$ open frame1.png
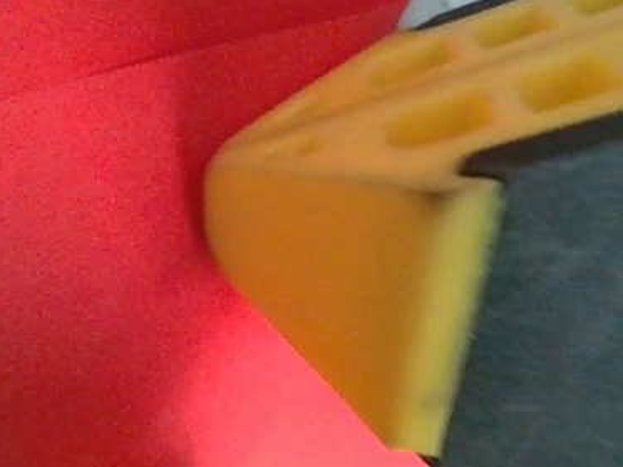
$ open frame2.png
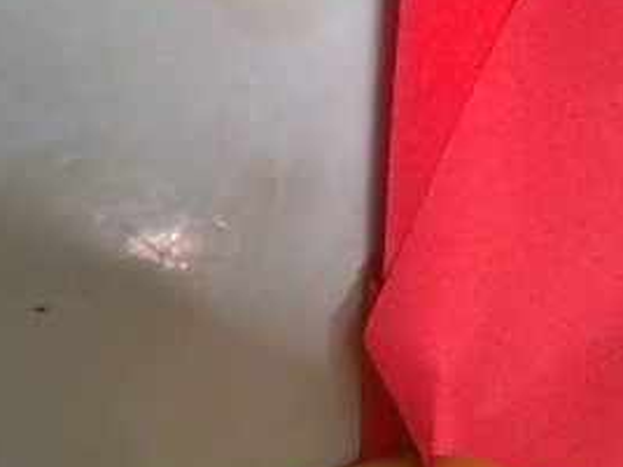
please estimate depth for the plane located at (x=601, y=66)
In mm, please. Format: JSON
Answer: {"value_mm": 94}
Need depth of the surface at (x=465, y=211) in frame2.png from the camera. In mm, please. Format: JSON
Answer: {"value_mm": 87}
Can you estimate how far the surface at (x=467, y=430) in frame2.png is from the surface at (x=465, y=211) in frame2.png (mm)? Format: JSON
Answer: {"value_mm": 24}
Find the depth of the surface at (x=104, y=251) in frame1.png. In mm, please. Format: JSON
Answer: {"value_mm": 77}
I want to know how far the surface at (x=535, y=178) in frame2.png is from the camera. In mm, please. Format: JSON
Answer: {"value_mm": 92}
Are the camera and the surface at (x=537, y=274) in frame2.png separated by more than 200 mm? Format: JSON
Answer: {"value": false}
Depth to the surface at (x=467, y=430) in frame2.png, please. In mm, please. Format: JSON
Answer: {"value_mm": 96}
